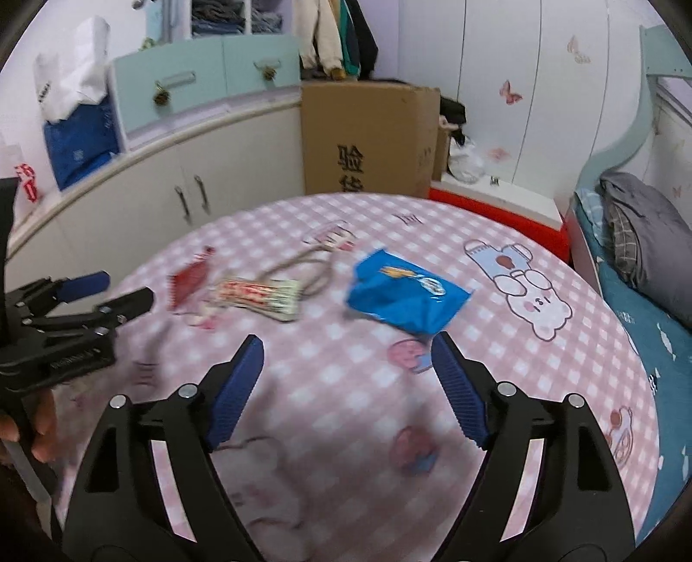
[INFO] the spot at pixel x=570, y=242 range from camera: 99.6 cm
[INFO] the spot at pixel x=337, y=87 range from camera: 75.2 cm
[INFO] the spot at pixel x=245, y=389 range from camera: 8.9 cm
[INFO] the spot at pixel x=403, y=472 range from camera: 11.2 cm
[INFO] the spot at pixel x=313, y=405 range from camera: 14.5 cm
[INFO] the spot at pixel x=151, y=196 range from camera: 54.6 cm
